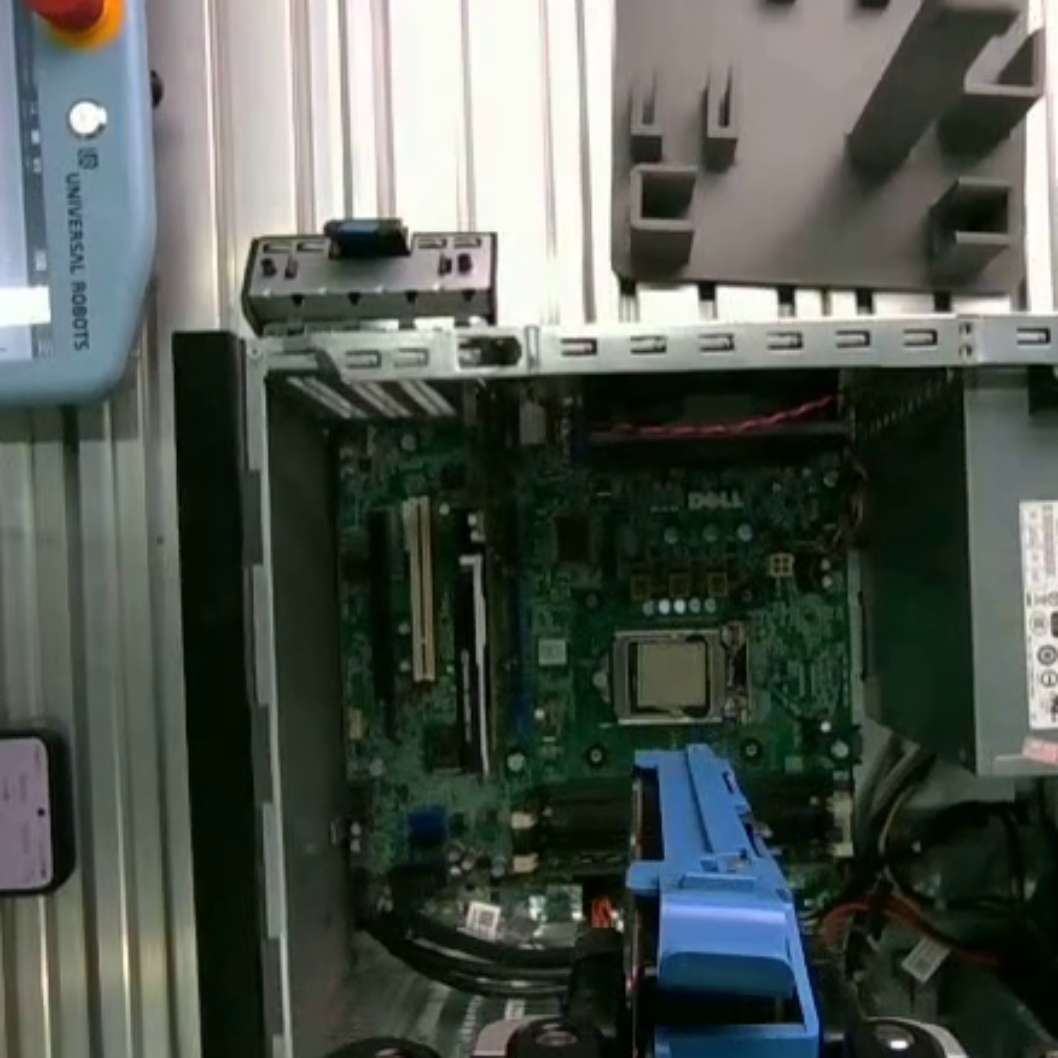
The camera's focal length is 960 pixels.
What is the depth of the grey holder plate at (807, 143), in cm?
48.5
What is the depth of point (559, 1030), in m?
0.112
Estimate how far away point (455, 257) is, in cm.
34.4
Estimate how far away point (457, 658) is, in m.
0.387
